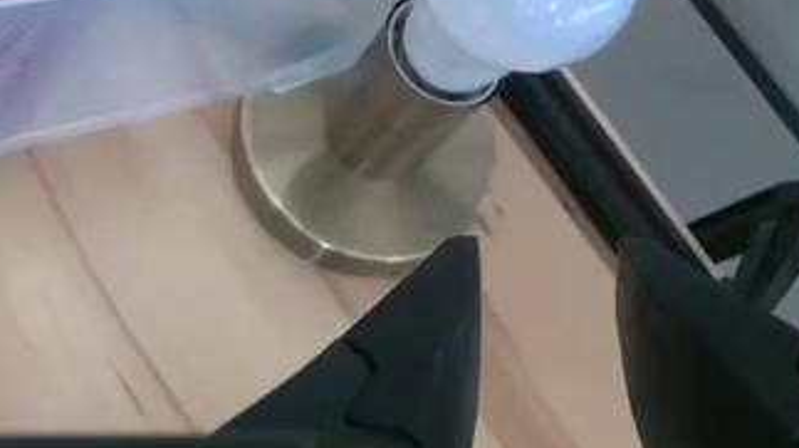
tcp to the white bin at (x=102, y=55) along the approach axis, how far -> 0.109m
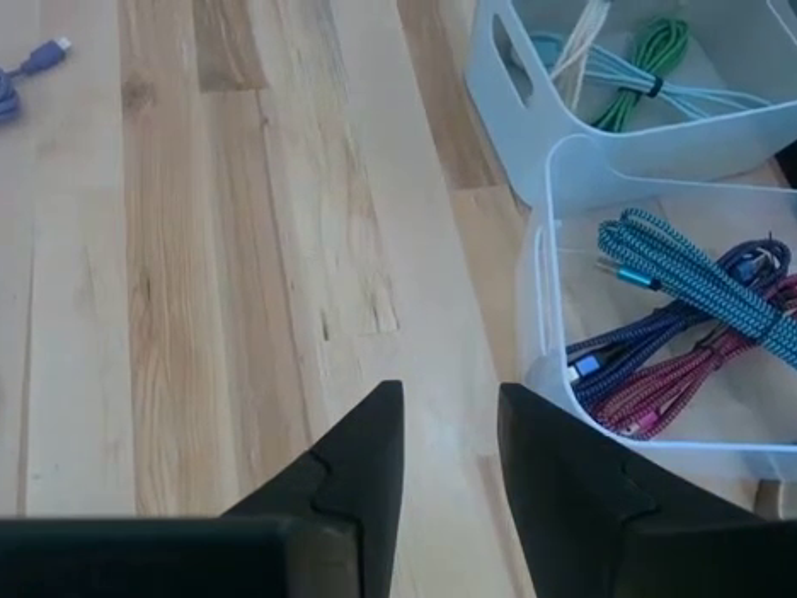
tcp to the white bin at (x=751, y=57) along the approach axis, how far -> 0.292m
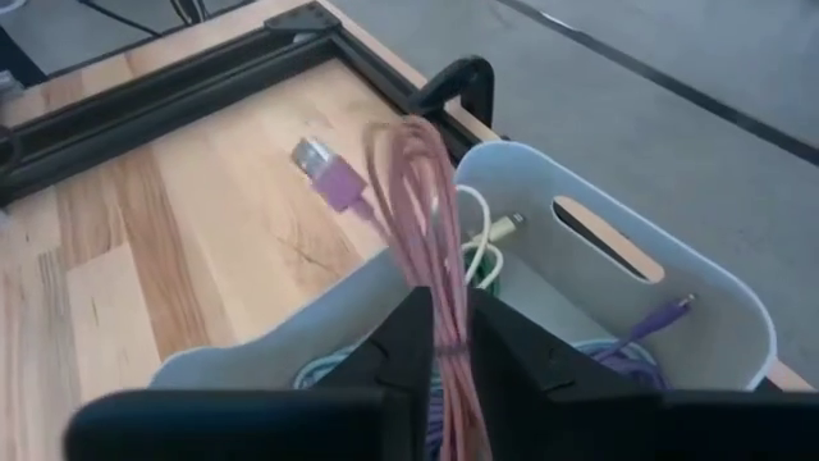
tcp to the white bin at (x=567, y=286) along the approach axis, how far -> 0.108m
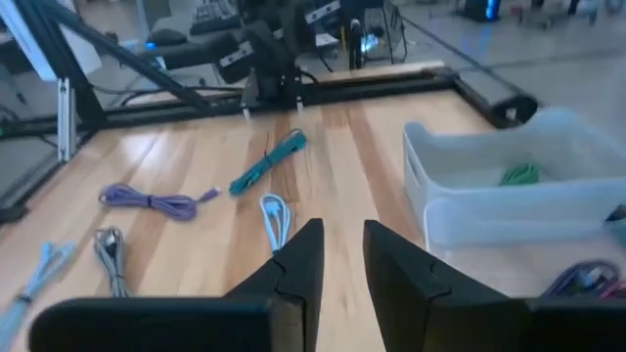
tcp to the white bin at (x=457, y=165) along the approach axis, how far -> 0.293m
